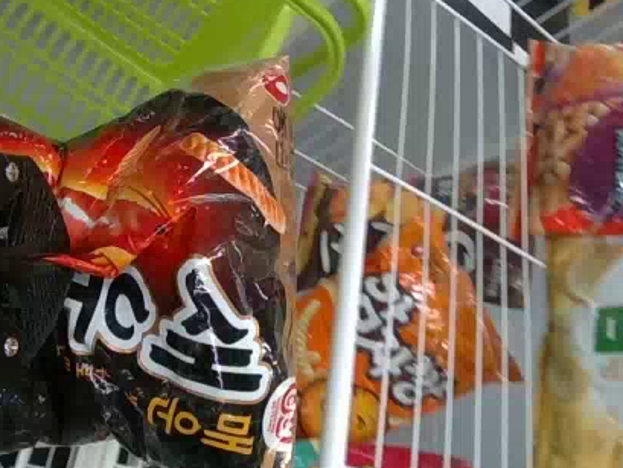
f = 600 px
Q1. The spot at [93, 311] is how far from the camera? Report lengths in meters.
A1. 0.19 meters

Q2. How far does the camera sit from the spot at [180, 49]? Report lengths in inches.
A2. 19 inches

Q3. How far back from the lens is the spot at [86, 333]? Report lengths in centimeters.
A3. 19 centimeters

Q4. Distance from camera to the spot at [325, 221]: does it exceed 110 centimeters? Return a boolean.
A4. false

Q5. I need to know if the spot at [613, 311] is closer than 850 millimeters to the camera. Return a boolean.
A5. true

